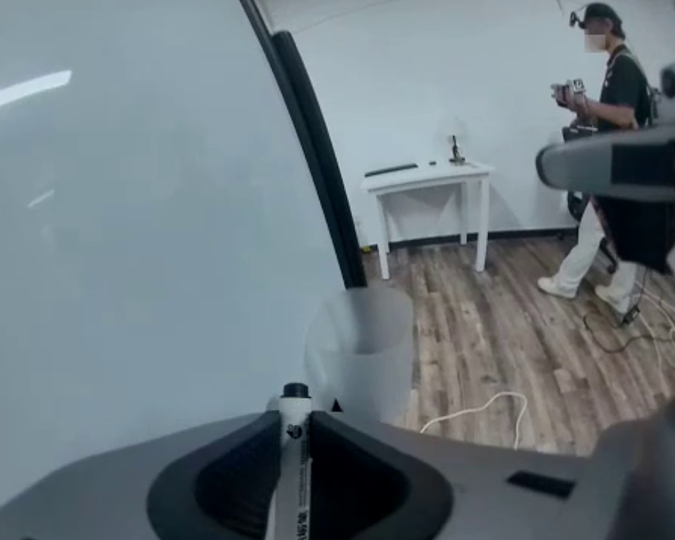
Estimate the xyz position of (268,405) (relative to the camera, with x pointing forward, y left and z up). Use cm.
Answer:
(11.4, 3.8, -7.8)

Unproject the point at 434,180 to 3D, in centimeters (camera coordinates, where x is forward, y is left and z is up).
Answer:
(151.6, -66.3, 61.3)

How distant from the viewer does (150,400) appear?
5.4 centimetres

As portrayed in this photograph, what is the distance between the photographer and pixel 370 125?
189.9 cm

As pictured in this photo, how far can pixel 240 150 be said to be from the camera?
0.374 ft

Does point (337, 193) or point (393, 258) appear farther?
point (393, 258)

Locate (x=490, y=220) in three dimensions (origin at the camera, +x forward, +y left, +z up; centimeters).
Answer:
(208.7, -147.9, 49.6)

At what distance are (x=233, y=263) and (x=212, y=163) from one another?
0.049 meters

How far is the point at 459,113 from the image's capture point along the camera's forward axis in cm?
169.8

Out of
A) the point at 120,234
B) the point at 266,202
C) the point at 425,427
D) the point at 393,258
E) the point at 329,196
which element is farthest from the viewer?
the point at 393,258

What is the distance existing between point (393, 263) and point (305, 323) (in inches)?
83.48

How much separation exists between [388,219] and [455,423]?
6.127 ft

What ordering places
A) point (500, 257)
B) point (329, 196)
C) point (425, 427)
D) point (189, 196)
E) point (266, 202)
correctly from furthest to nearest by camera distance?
1. point (500, 257)
2. point (425, 427)
3. point (329, 196)
4. point (266, 202)
5. point (189, 196)

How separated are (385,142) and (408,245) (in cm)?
101.3

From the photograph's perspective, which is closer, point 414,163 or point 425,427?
point 425,427

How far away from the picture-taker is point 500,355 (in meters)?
1.077

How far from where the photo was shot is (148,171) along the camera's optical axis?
2.53 inches

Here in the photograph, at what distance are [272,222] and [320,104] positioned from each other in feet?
7.435

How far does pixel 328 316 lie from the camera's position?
0.663 ft

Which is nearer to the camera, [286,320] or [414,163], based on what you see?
[286,320]

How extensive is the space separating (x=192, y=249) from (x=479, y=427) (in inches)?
47.14

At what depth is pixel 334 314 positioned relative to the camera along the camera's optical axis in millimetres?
211

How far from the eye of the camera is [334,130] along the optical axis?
6.449 ft
